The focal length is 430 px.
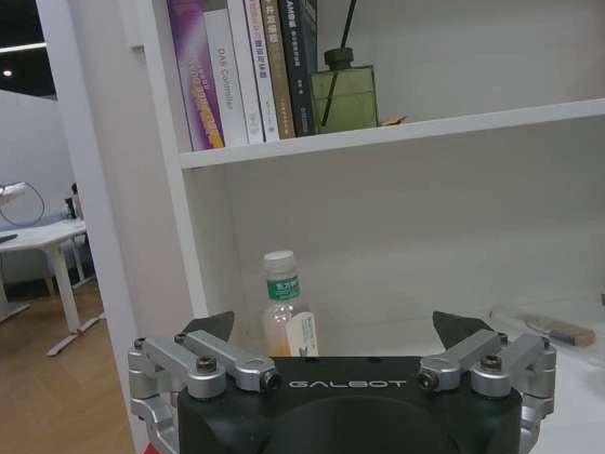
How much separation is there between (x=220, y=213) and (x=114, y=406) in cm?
180.6

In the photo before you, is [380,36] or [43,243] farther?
[43,243]

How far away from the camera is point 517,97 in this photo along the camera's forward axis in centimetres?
70.5

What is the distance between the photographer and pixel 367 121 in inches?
23.37

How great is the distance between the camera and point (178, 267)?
2.547ft

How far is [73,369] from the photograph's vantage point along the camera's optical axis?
8.131 ft

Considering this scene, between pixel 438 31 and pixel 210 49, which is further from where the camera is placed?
pixel 438 31

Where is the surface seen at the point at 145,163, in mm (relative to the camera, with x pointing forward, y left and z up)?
(744, 273, 110)

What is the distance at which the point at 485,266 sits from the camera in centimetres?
75.9

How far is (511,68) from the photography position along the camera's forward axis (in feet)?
2.285

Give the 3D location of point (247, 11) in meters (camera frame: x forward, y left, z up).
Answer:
(0.514, 0.067, 0.263)

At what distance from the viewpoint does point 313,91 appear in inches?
22.02

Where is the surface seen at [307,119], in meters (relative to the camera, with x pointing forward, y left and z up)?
(0.537, -0.007, 0.136)

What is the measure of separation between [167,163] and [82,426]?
6.273ft

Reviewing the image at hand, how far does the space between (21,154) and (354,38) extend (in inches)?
176.48

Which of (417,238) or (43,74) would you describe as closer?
(417,238)

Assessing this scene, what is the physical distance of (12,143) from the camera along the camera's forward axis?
4.080 metres

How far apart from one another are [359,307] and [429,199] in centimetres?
23.1

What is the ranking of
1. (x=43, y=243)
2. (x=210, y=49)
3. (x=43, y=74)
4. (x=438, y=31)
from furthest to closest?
(x=43, y=74)
(x=43, y=243)
(x=438, y=31)
(x=210, y=49)

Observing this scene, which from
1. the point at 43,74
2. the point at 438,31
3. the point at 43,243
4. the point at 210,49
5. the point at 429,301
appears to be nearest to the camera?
the point at 210,49

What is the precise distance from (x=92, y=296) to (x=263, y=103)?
3724mm

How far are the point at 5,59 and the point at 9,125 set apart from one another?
1.457m

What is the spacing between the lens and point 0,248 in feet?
9.147
